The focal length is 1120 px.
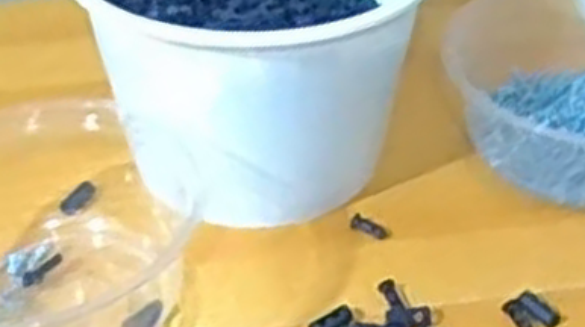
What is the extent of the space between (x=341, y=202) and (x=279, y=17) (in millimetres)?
87

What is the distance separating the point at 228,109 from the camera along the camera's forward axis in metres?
0.453

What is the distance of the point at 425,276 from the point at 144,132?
13.3cm

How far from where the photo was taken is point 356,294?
45.8 centimetres

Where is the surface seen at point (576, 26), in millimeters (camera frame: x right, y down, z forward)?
(156, -75, 607)

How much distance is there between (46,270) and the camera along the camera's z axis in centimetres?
46.8

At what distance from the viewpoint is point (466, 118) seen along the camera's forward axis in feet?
1.722

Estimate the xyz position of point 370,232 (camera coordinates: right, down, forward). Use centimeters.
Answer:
(3.4, 3.0, 48.7)

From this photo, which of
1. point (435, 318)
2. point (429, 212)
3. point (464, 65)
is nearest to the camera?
point (435, 318)

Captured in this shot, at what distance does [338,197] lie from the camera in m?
0.497

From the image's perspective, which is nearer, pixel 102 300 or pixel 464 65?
pixel 102 300

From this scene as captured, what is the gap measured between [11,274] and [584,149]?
259 mm

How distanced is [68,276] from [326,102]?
5.09 inches

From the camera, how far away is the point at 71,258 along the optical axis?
0.472m

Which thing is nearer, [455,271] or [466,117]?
[455,271]

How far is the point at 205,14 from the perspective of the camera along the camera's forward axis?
0.488 meters

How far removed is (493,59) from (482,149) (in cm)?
7.5

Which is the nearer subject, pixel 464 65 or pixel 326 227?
pixel 326 227

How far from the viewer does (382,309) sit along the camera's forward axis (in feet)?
1.479

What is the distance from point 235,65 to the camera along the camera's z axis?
447 mm

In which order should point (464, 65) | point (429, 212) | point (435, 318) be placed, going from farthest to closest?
1. point (464, 65)
2. point (429, 212)
3. point (435, 318)

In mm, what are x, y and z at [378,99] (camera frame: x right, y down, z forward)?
(37, -28, 480)

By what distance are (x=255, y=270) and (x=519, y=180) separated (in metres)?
0.127
